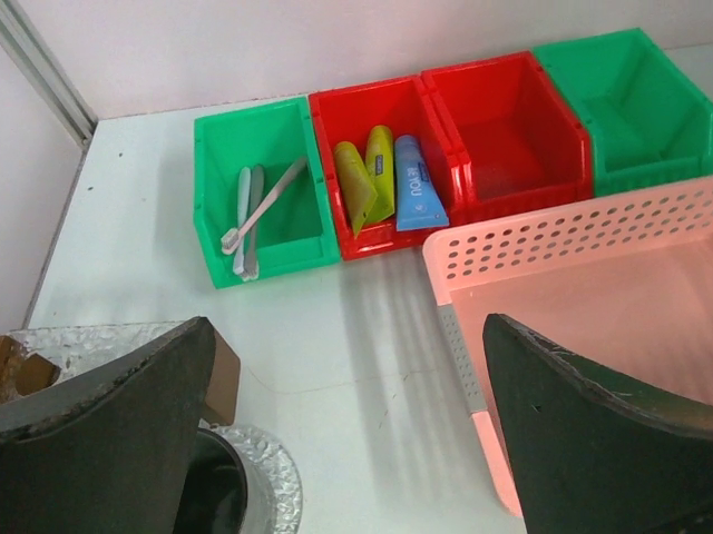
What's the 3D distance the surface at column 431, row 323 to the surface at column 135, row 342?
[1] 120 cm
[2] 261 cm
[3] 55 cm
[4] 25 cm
[4] 25 cm
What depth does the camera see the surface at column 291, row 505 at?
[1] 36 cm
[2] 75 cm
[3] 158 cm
[1] 36 cm
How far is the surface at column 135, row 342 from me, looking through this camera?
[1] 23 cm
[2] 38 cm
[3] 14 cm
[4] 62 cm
[2] 38 cm
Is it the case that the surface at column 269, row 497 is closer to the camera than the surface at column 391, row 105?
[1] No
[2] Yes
[2] Yes
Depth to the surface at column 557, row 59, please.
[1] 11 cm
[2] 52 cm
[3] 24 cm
[2] 52 cm
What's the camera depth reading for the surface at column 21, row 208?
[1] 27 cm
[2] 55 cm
[2] 55 cm
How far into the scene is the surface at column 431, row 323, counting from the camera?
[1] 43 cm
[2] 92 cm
[1] 43 cm
